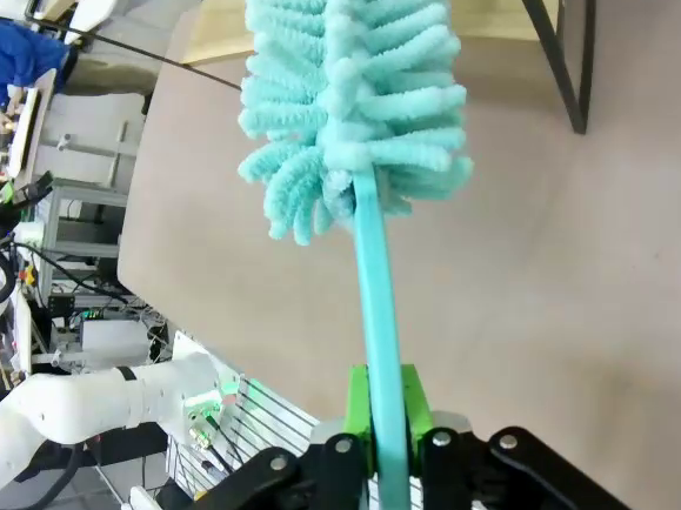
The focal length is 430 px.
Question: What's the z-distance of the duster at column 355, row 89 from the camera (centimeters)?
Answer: It's 12.5 centimeters away.

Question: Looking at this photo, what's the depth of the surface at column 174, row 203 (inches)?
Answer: The camera is 27.4 inches from the surface at column 174, row 203.

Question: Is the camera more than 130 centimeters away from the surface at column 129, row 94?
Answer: Yes.

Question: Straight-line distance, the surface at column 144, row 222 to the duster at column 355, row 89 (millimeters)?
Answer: roughly 740 millimeters

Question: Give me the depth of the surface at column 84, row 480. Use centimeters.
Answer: It's roughly 301.3 centimeters from the lens.

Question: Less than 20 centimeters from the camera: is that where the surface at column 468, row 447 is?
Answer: Yes.

